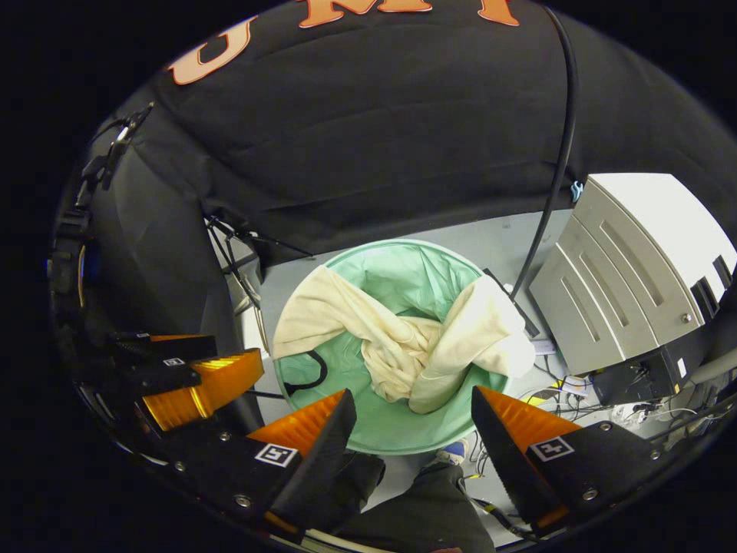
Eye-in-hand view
Distance of the point at (387, 167) from the lens?
788 mm
Depth difference? the point at (465, 176) vs. the point at (240, 134).
226 mm
Range to the point at (568, 181)?
776 mm
Work out whether the point at (302, 430) or the point at (412, 159) is the more distant one.
The point at (412, 159)
the depth at the point at (212, 326)?
876 mm
How much is the distance from the point at (568, 181) to the point at (212, 326)?
1747 mm
How far is the point at (240, 134) away from the point at (302, 430)?
879 mm
